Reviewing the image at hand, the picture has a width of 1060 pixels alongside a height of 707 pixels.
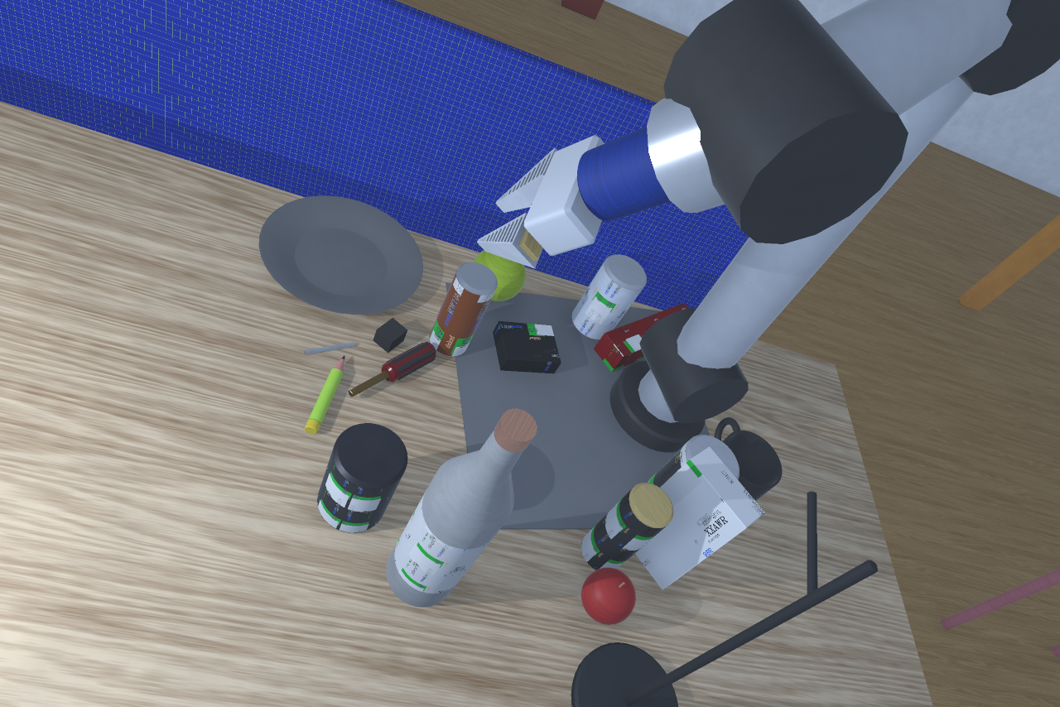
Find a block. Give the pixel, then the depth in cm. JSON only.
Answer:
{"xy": [390, 335], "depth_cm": 93.9}

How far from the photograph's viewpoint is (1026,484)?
2.46 meters

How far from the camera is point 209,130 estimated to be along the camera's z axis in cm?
130.8

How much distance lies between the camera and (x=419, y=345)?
3.112ft

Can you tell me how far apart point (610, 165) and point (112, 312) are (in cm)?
63.1

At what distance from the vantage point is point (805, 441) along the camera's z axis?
1141 millimetres

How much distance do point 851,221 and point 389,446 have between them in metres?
0.51

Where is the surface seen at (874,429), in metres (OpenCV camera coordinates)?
(1.094, 0.240, 2.344)

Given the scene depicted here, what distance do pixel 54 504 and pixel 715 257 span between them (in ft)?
3.87

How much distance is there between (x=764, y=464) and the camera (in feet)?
3.29

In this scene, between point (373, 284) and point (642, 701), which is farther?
point (373, 284)

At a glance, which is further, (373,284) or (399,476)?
(373,284)

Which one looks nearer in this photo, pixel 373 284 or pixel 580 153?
pixel 580 153

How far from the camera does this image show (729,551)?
3.146ft

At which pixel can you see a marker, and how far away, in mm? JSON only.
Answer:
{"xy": [325, 398], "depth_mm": 858}

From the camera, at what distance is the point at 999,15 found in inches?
20.64

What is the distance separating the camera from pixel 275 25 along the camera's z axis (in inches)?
45.54

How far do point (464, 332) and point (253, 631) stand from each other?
41.7cm

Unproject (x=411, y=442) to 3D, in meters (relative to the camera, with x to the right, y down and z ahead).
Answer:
(-0.141, 0.106, 0.884)
